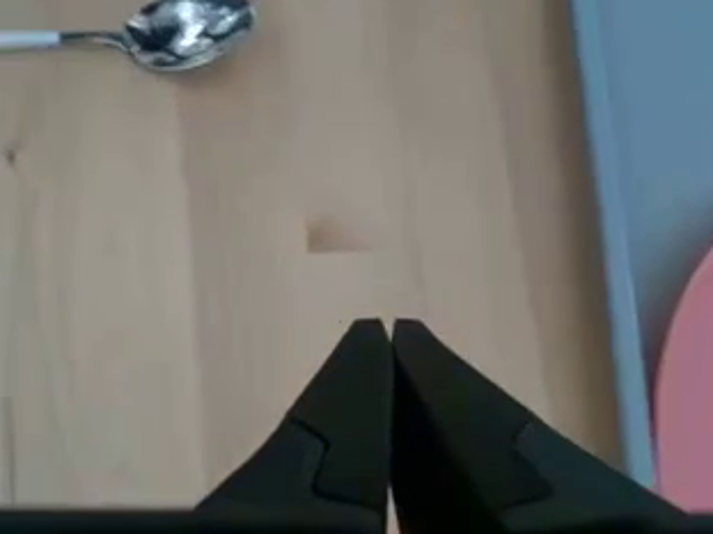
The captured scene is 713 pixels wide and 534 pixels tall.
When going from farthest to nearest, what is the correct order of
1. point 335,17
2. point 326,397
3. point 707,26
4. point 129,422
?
point 707,26, point 335,17, point 129,422, point 326,397

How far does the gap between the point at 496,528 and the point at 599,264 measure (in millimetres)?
289

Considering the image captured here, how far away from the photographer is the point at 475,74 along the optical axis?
334mm

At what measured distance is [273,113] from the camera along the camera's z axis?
1.001 feet

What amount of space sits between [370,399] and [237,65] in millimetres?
253

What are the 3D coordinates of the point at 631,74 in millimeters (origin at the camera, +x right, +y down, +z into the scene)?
(131, -92, 356)

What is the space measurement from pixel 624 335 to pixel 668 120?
11.6 cm

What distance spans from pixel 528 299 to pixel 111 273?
6.83 inches

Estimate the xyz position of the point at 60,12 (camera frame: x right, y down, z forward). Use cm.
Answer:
(-11.9, -10.2, 28.7)

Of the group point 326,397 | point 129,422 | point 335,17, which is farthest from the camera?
point 335,17

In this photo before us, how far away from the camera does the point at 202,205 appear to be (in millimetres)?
291

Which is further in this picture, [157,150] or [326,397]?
[157,150]

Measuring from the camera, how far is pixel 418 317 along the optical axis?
0.311 metres

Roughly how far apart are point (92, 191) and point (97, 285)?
0.037 metres

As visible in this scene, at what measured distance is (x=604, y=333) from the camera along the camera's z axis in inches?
13.05

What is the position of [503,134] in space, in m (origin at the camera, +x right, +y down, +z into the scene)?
(0.065, -0.060, 0.333)

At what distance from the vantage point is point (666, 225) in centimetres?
34.8

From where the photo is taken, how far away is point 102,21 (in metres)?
0.291

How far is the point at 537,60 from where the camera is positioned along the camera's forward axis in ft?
1.127

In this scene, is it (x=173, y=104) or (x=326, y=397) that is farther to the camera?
(x=173, y=104)

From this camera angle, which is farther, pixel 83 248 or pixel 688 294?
pixel 688 294

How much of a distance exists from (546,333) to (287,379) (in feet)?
0.375

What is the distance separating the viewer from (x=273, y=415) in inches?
11.32
